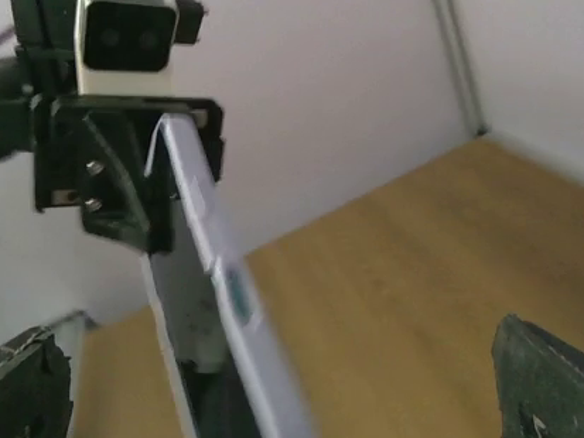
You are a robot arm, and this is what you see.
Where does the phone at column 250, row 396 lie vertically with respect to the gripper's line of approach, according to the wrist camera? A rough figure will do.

down by 4cm

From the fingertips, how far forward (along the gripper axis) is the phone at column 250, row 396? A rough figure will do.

3cm

